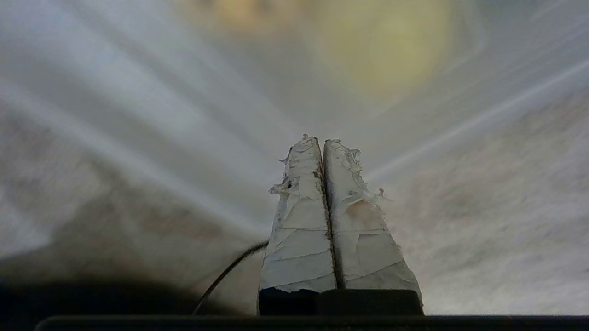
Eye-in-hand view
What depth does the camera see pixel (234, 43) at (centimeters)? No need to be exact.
19 cm, roughly.
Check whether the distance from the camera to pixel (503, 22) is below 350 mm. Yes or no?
yes
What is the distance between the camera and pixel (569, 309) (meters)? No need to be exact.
About 0.64 m.
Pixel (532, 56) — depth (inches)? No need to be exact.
Estimated at 9 in.
